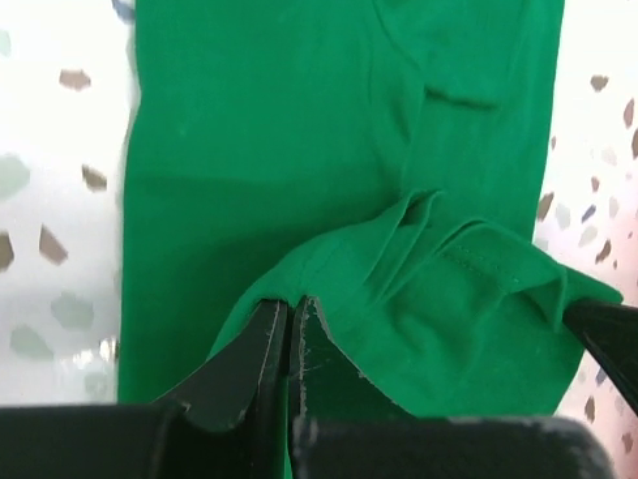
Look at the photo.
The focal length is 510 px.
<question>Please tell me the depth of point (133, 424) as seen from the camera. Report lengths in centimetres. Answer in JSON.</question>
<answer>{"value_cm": 3.3}</answer>
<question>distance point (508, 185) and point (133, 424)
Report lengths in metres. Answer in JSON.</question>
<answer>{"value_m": 0.276}</answer>
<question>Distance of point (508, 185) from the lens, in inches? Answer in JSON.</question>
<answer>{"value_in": 11.0}</answer>
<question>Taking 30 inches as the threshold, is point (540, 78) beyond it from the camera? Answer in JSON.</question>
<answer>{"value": false}</answer>
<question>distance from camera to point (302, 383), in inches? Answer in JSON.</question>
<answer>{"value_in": 3.3}</answer>
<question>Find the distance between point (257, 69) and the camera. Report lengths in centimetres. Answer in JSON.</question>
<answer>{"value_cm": 20.3}</answer>
